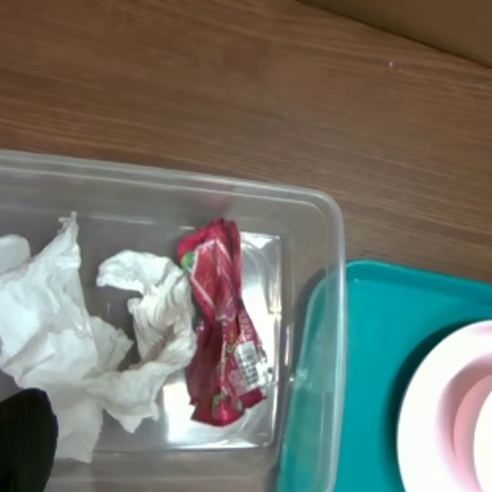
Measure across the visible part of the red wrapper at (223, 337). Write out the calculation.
Actual size ≈ 13.4 cm
Endpoints: (215, 220), (230, 422)
Size in pixels = √((230 - 215)² + (422 - 220)²) = 203 px
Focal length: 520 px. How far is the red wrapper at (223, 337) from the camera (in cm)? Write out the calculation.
Distance = focal length · actual size / size in pixels = 520 · 13.4 / 203 = 34.3 cm
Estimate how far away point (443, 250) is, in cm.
45.1
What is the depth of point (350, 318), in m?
0.414
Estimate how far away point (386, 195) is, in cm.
44.4
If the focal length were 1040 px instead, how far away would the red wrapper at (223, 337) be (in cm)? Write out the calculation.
Distance = focal length · actual size / size in pixels = 1040 · 13.4 / 203 = 68.7 cm
